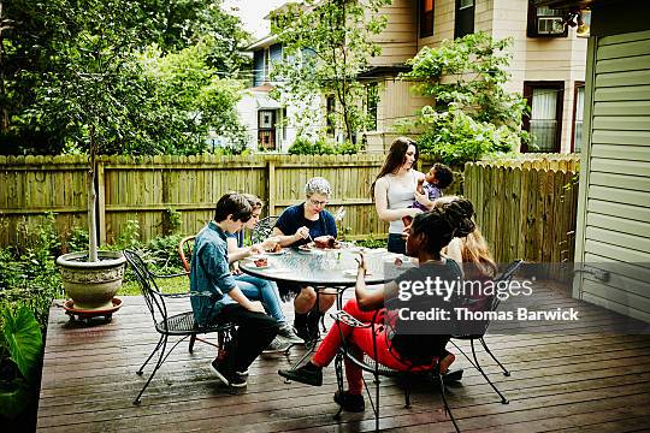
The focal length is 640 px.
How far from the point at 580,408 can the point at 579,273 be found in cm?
279

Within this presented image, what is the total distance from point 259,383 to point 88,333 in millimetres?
1817

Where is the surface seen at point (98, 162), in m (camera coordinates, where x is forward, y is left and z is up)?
(8.77, 3.12, 0.74)

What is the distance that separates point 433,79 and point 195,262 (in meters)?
9.58

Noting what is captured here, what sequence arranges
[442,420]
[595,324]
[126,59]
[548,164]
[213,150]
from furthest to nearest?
[213,150] → [548,164] → [126,59] → [595,324] → [442,420]

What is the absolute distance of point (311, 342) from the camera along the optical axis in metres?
4.94

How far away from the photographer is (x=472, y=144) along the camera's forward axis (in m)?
9.39

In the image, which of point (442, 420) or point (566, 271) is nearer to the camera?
point (442, 420)

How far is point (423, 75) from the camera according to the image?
479 inches

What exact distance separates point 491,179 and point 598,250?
2.09 m

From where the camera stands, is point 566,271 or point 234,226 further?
point 566,271

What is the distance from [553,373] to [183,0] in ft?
61.4

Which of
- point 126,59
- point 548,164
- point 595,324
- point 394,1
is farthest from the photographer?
point 394,1

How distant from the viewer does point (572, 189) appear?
6.99 metres

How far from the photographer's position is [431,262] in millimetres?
3319

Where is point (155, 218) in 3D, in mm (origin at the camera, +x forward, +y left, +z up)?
(9199, 2438, -26)

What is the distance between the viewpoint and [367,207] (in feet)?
34.1

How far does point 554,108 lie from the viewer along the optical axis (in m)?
12.8

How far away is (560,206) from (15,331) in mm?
5558

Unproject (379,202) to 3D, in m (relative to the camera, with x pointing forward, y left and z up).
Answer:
(5.27, -0.45, 0.11)

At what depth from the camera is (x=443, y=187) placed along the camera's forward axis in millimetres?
5966

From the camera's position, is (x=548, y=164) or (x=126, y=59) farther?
(x=548, y=164)

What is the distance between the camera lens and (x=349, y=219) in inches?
405
